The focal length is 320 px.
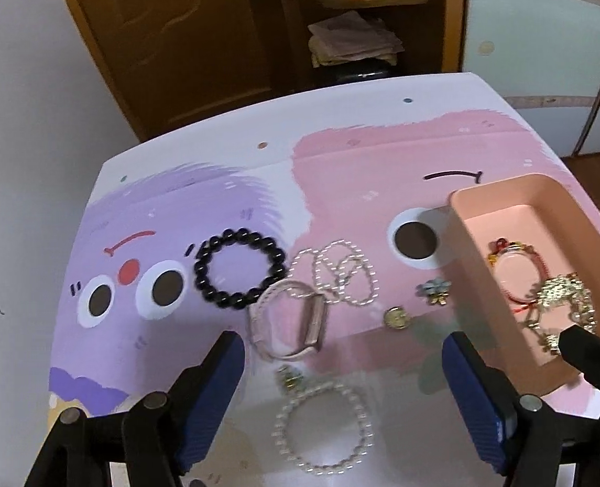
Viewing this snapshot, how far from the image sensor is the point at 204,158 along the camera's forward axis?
0.42 metres

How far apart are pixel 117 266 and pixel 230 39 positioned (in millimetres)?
1235

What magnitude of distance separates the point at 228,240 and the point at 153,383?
0.16m

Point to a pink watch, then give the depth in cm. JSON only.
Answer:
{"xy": [291, 325], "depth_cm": 26.1}

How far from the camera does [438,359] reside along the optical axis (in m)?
0.22

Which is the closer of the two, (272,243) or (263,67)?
(272,243)

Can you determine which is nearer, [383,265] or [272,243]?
[383,265]

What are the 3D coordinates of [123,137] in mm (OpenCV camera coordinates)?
(-861, -507, 1329)

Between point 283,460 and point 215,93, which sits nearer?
point 283,460

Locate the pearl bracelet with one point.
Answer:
(322, 428)

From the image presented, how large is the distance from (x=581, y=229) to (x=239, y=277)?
32.8cm

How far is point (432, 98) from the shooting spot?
1.337 ft

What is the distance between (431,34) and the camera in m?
0.72

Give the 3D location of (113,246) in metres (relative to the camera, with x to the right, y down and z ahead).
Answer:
(-0.239, 0.002, 0.364)

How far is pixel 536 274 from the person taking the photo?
0.756ft

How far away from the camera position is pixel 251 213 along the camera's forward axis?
34.1 cm

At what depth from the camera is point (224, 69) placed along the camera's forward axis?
1.29m

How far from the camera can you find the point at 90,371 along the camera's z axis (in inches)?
10.73

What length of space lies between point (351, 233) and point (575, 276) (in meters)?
0.22
